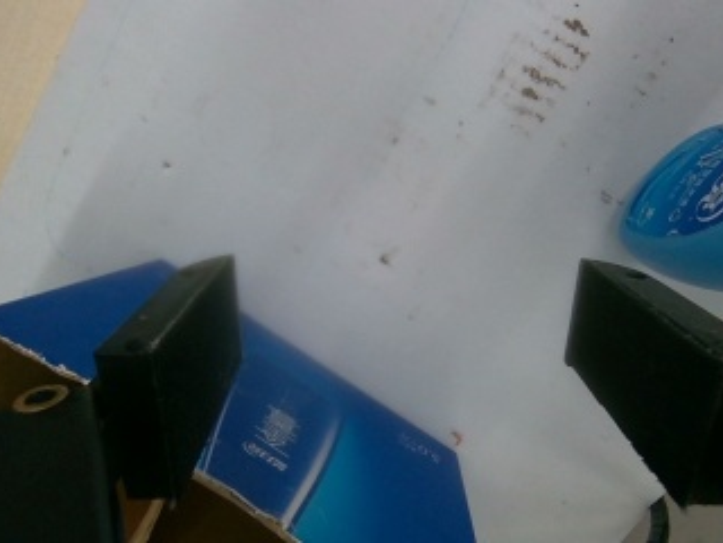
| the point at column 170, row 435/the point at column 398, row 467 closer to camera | the point at column 170, row 435 |
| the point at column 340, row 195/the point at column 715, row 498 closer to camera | the point at column 715, row 498 |
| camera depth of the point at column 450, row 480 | 12 inches |
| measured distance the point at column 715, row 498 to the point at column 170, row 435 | 3 inches |
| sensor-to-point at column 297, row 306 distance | 13 inches |
